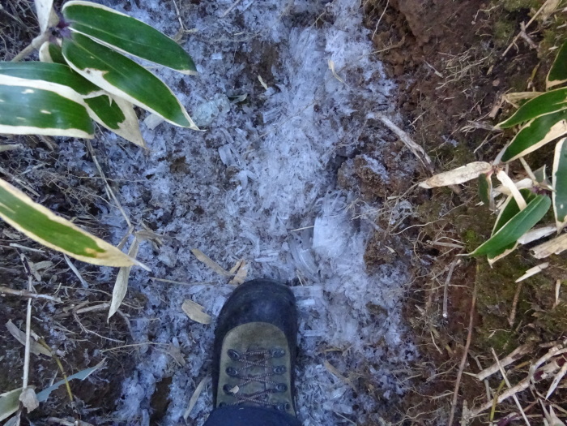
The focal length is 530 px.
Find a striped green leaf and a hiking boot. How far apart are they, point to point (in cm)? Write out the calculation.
Striped green leaf: at (123, 79), depth ~ 59.2 cm
Hiking boot: at (257, 347), depth ~ 88.6 cm
Difference across the image ~ 39.6 cm
Depth difference = 88.6 - 59.2 = 29.4 cm
Total distance = sqrt(difference across the image**2 + depth difference**2) = sqrt(39.6**2 + 29.4**2) = 49.3 cm
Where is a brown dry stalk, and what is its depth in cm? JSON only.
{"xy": [463, 357], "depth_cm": 71.7}
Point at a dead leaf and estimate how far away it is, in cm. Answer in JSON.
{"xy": [122, 281], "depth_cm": 70.9}
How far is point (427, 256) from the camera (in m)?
0.749
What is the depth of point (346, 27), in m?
0.781
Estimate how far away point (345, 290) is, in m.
0.834
